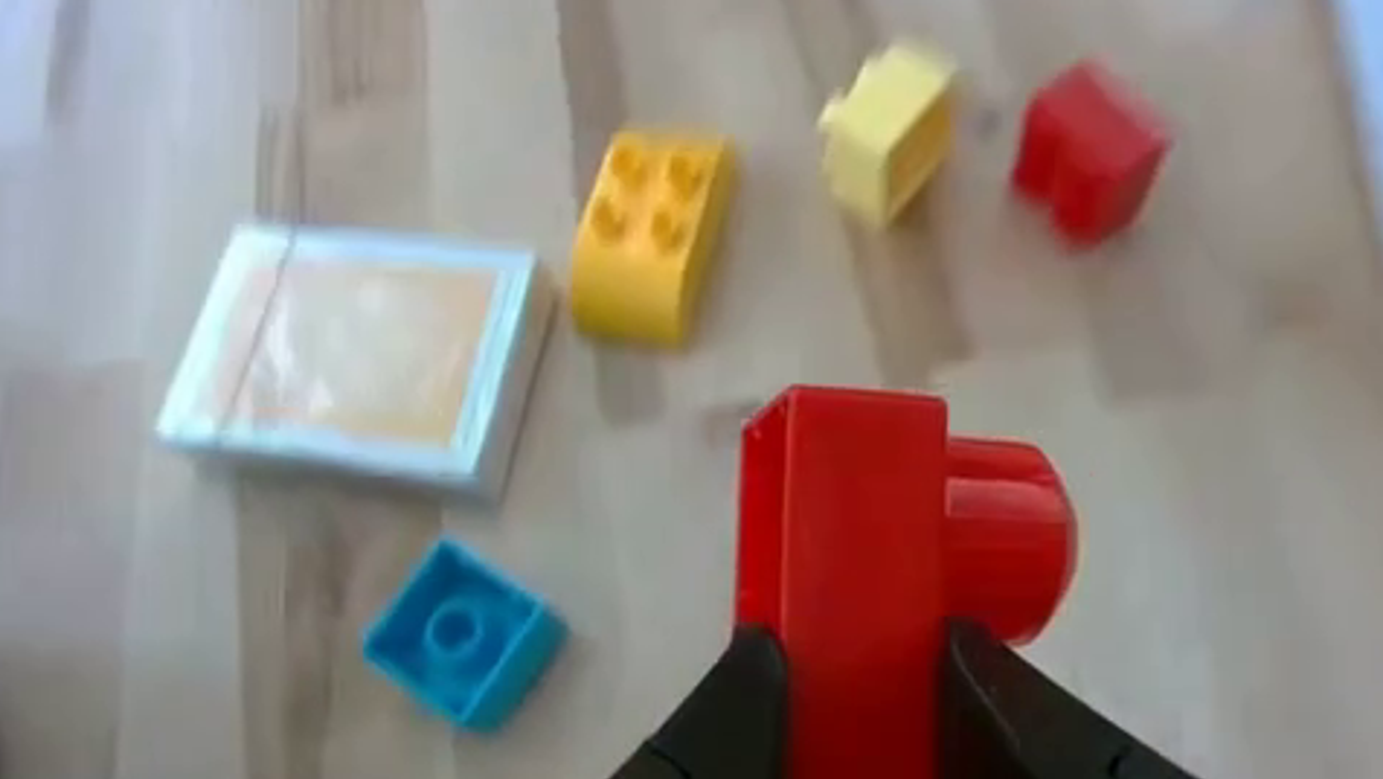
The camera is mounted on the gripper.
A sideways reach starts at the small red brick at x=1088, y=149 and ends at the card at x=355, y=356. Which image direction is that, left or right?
Left
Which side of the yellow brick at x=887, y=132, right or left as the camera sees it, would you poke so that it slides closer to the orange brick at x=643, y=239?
Right
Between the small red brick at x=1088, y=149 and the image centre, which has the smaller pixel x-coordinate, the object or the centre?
The centre
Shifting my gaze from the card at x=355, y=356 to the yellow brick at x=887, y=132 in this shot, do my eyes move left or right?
Right
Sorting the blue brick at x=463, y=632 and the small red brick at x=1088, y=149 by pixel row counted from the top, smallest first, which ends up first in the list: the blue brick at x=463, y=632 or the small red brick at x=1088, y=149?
The small red brick
